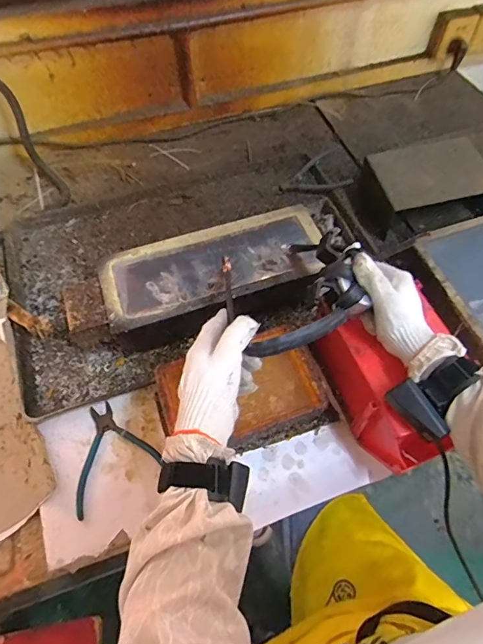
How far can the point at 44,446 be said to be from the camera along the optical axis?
57.8 cm

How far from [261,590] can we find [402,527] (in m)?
0.482

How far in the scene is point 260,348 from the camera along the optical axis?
42.8 centimetres

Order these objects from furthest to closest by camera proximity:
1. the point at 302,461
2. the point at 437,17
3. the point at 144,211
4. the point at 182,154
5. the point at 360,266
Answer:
the point at 437,17, the point at 182,154, the point at 144,211, the point at 302,461, the point at 360,266

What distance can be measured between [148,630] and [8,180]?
89.7cm

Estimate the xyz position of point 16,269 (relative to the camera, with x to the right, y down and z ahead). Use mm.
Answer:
(-387, -91, 744)

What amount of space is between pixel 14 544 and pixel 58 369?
0.237 metres

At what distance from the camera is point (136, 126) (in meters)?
0.963

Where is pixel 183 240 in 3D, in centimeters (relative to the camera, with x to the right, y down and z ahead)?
(-8.9, -12.7, 66.4)

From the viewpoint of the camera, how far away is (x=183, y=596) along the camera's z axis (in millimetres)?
290

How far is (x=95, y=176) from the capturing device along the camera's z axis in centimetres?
89.5

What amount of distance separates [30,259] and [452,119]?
3.380 ft

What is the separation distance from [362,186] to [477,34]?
65.7 centimetres

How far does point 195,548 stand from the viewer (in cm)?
31.5

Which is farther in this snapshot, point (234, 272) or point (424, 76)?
point (424, 76)

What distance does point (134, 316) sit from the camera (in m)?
0.595

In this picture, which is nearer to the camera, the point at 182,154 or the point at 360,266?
the point at 360,266

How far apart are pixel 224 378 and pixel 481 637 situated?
0.252 meters

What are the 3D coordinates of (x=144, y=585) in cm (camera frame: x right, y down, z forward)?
(-6.8, 18.6, 29.7)

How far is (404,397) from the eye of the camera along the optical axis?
0.452 metres

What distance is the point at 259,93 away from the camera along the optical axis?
100.6cm

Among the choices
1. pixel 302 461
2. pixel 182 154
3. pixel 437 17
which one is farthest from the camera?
pixel 437 17

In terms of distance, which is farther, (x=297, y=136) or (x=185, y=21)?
(x=297, y=136)
